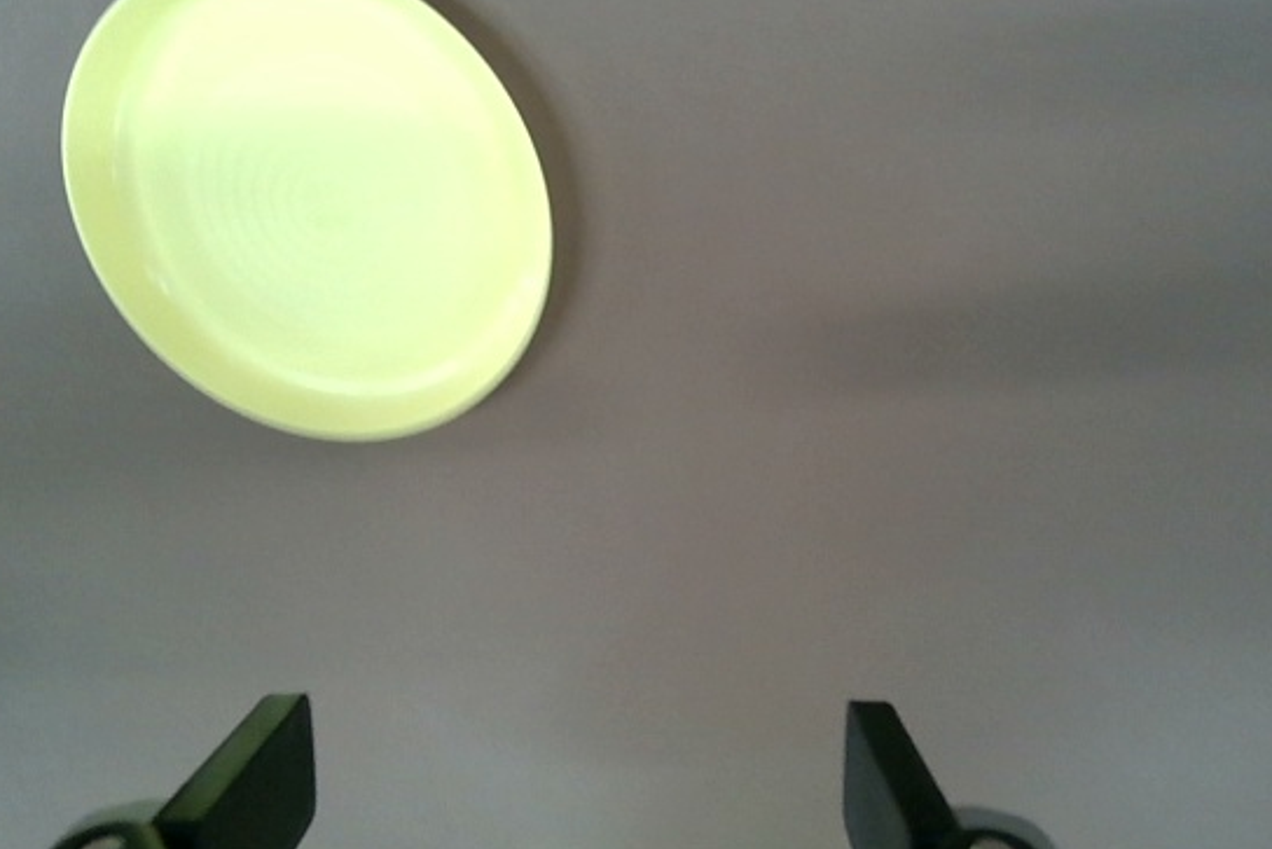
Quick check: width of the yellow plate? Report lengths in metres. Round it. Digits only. 0.19
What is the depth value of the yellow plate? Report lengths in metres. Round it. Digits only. 0.34
